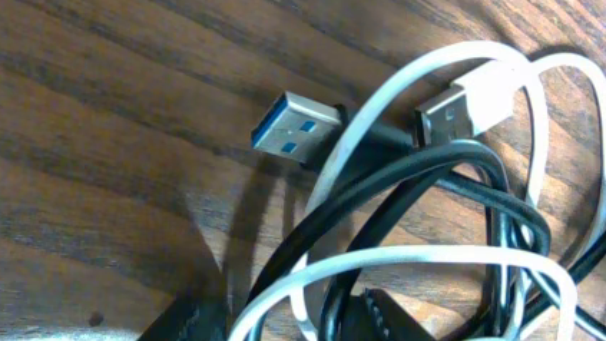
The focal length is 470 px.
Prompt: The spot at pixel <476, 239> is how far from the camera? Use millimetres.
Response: 133 mm

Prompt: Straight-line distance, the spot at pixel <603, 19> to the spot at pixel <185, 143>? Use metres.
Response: 0.116 m

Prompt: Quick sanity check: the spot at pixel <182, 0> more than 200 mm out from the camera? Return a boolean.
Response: false

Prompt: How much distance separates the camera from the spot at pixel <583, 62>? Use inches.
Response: 5.0 in

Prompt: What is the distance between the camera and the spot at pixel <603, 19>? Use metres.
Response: 0.127 m

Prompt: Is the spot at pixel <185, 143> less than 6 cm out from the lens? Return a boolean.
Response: false

